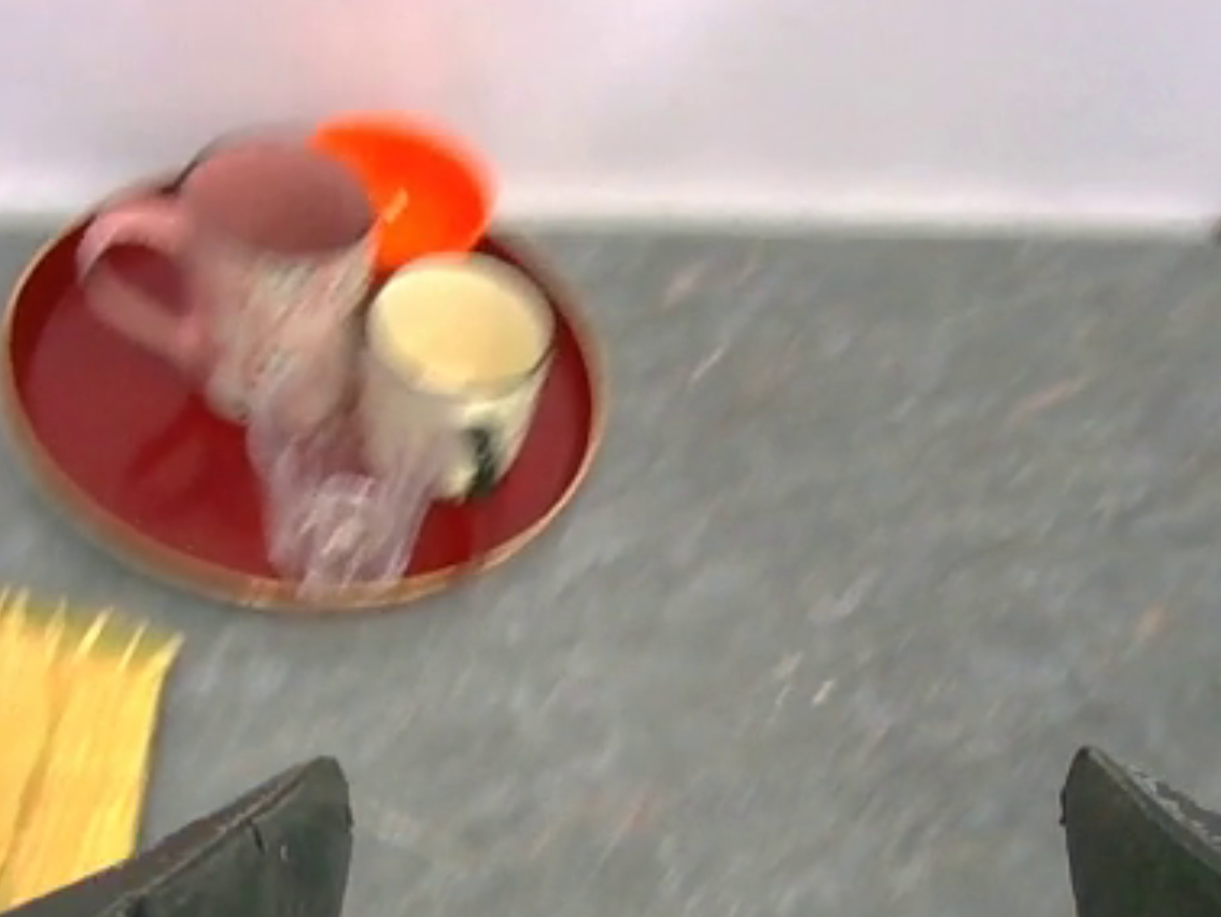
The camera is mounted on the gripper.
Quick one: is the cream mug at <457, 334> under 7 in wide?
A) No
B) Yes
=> B) Yes
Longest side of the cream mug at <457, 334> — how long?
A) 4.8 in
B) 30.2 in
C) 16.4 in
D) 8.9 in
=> A) 4.8 in
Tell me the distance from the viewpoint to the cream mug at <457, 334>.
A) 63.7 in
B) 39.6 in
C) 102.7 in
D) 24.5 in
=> D) 24.5 in
